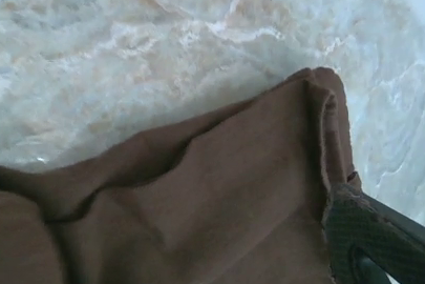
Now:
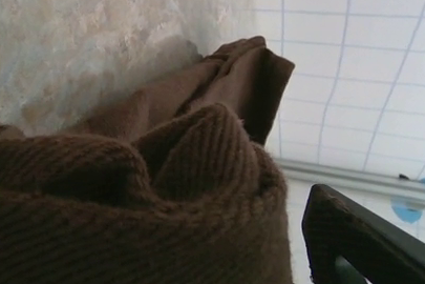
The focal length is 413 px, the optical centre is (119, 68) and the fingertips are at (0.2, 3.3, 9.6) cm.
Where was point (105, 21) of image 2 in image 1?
[151, 74]
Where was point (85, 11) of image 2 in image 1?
[130, 70]
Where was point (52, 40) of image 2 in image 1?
[105, 89]
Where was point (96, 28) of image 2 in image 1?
[142, 79]
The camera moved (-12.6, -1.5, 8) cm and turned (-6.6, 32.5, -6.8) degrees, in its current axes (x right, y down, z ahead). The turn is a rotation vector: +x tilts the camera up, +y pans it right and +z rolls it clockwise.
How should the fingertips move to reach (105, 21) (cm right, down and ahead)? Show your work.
Match in image 1: (151, 74)
Lens distortion: small
With the camera's turn undone = (151, 74) rotated by (6.6, -32.5, 6.8) degrees = (-99, 11)
Parallax in x = -99 − 105 = -204 px
Pixels from centre = -99 − 119 = -218 px
Depth = (focal length × move right − pixels from centre × move ahead) / parallax = (413 × (-12.6) − (-218) × 8) / (-204) = (-5203.8 − (-1744)) / (-204) = -3459.8 / (-204) = 17.0 cm
Right of the camera = (x − centre x) × depth / focal length = (105 − 119) × 17.0 / 413 = -0.6 cm
Down from the camera = (y − centre y) × depth / focal length = (21 − 68) × 17.0 / 413 = -1.9 cm
Offset = (right, down, depth) − fingertips = (-0.6, -1.9, 17.0) − (0.2, 3.3, 9.6) = (-0.8, -5.2, 7.4) cm
Would the fingertips close on that exact spot? no
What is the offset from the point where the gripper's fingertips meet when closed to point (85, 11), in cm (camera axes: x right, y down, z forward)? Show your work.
Match in image 1: (130, 70)
Lens distortion: small
With the camera's turn undone = (130, 70) rotated by (6.6, -32.5, 6.8) degrees = (-127, 3)
Parallax in x = -127 − 85 = -212 px
Pixels from centre = -127 − 119 = -246 px
Depth = (focal length × move right − pixels from centre × move ahead) / parallax = (413 × (-12.6) − (-246) × 8) / (-212) = (-5203.8 − (-1968)) / (-212) = -3235.8 / (-212) = 15.3 cm
Right of the camera = (x − centre x) × depth / focal length = (85 − 119) × 15.3 / 413 = -1.3 cm
Down from the camera = (y − centre y) × depth / focal length = (11 − 68) × 15.3 / 413 = -2.1 cm
Offset = (right, down, depth) − fingertips = (-1.3, -2.1, 15.3) − (0.2, 3.3, 9.6) = (-1.5, -5.4, 5.7) cm
Would the fingertips close on that exact spot? no
